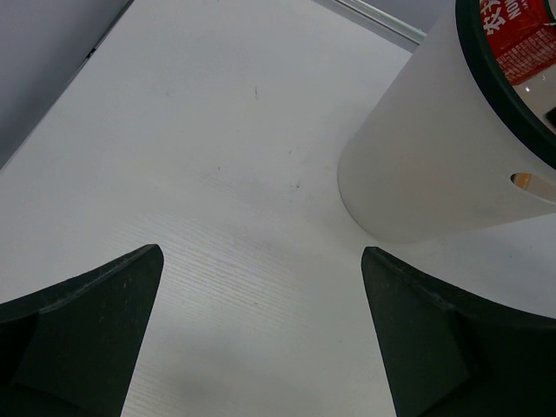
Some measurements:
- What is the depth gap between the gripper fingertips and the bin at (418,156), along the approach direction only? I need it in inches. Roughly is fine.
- Approx. 5 inches
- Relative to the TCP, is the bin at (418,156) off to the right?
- Yes
